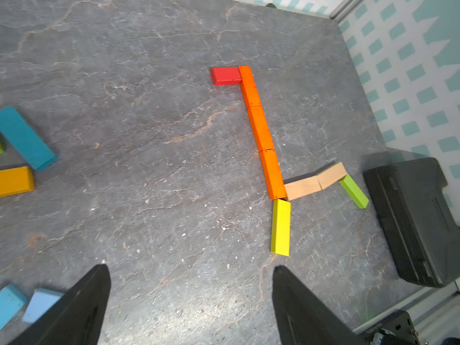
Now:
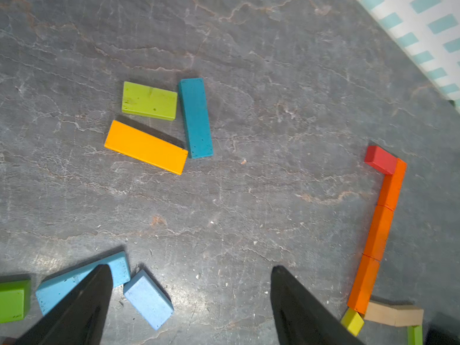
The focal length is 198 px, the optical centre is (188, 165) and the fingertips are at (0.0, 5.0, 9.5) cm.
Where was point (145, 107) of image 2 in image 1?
out of view
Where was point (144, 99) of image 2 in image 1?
out of view
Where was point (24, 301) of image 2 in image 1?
out of view
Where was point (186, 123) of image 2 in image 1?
[13, 146]
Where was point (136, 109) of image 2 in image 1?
out of view
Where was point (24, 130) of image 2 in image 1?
out of view
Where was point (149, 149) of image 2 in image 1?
out of view
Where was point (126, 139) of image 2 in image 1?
out of view
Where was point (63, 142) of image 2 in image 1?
out of view
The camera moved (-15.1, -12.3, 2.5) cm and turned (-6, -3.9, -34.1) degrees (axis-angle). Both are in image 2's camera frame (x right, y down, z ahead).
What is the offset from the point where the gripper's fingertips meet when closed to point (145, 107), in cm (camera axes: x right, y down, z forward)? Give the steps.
In image 1: out of view, so can't triangulate
Estimated depth ≈ 22.3 cm
Right of the camera ≈ -4.9 cm
Down from the camera ≈ -6.1 cm
From the fingertips = (right, down, depth) - fingertips = (-4.9, -6.1, 22.3) - (0.0, 5.0, 9.5) = (-4.9, -11.1, 12.8) cm
Between the fingers? no
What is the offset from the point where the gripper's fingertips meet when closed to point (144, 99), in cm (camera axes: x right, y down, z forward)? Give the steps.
In image 1: out of view, so can't triangulate
Estimated depth ≈ 22.3 cm
Right of the camera ≈ -4.9 cm
Down from the camera ≈ -6.9 cm
From the fingertips = (right, down, depth) - fingertips = (-4.9, -6.9, 22.3) - (0.0, 5.0, 9.5) = (-4.9, -11.9, 12.8) cm
Between the fingers? no
